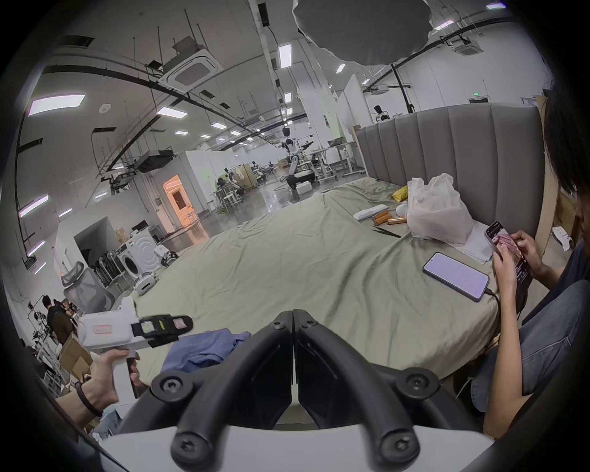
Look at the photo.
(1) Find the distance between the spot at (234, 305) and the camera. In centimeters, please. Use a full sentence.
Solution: From the viewpoint of this photo, the spot at (234, 305) is 48cm away.
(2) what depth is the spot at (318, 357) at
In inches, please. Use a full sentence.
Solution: Seen from the camera, the spot at (318, 357) lies at a depth of 3in.
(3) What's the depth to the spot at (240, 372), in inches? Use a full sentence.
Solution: Measured from the camera, the spot at (240, 372) is 2in away.
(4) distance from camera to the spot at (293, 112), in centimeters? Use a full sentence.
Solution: The spot at (293, 112) has a depth from the camera of 613cm.
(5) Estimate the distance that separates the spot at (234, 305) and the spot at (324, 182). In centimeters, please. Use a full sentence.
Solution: Between the spot at (234, 305) and the spot at (324, 182), the distance is 391cm.
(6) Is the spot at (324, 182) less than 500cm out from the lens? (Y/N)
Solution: Y
